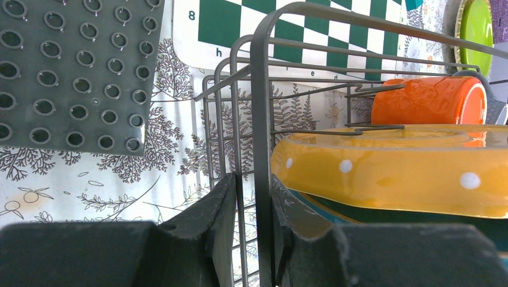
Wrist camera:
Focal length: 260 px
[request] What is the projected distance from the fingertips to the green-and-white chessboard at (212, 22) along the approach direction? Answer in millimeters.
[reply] 123 mm
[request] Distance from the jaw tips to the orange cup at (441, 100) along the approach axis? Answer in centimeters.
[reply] 11.2 cm
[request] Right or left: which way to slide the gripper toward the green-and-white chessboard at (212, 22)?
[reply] Left
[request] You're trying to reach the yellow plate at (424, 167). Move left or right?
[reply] Right
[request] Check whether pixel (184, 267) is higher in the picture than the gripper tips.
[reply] No
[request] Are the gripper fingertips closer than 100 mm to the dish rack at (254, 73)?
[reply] Yes
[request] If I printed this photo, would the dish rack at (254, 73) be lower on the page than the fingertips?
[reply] No
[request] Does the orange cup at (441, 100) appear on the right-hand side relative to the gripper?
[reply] Yes
